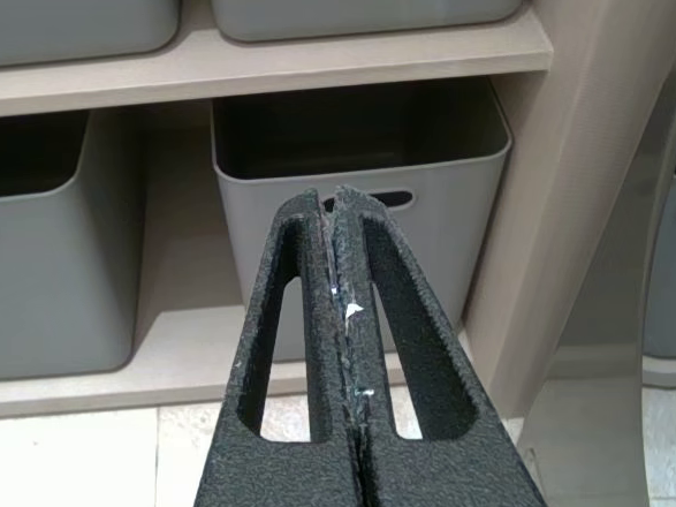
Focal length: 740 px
The camera depth at point (166, 137) is 108 centimetres.
From the look of it, point (123, 143) is 83 centimetres from the camera.
The camera's distance to point (324, 30) comes out to 54 centimetres.
